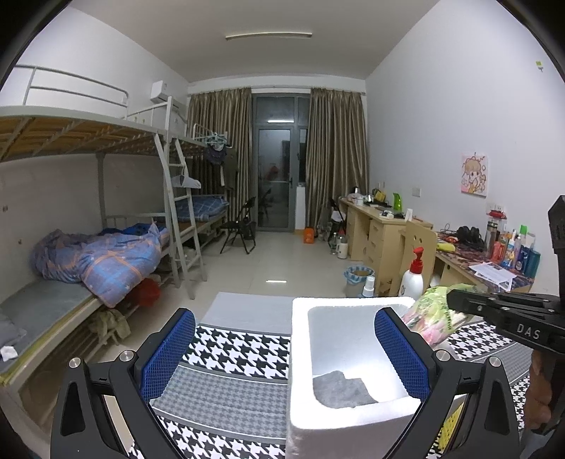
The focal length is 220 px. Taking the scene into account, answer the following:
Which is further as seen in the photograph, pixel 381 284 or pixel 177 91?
pixel 177 91

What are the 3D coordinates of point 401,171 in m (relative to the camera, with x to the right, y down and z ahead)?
(1.486, -0.942, 2.371)

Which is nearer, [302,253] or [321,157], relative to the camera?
[302,253]

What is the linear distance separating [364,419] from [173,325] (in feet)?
0.462

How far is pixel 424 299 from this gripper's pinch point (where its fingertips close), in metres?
0.122

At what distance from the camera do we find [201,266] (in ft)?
7.002

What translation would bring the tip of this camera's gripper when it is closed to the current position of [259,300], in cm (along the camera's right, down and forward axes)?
(-6.7, 11.0, 42.9)

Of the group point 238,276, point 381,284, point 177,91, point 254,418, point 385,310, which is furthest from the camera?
point 177,91

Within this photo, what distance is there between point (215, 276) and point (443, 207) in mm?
2414

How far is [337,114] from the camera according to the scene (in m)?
3.304

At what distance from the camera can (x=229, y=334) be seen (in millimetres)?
425

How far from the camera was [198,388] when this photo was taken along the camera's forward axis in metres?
0.281

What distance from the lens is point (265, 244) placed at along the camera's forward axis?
11.164ft

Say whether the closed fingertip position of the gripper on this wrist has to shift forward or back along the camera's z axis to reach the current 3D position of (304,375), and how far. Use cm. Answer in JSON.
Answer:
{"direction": "forward", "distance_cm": 2.7}

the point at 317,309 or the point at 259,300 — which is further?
the point at 259,300

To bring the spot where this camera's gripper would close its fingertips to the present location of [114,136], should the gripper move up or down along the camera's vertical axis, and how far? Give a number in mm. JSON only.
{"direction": "up", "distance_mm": 923}

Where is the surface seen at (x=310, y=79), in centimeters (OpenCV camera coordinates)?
(47.7, -308.2, 314.5)

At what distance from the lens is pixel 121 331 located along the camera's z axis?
1.156m

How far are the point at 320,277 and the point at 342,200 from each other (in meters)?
1.475

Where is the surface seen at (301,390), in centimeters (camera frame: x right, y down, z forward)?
(1.4, 11.3, 14.3)

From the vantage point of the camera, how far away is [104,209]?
5.903 ft

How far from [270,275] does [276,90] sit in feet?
10.913

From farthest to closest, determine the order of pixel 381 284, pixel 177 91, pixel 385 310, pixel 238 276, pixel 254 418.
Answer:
pixel 177 91 → pixel 238 276 → pixel 381 284 → pixel 254 418 → pixel 385 310

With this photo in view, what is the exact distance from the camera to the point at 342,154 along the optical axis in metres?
3.527

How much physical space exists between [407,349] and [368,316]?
8.08 inches

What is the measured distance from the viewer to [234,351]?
1.240 feet

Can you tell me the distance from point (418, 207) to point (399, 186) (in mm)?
535
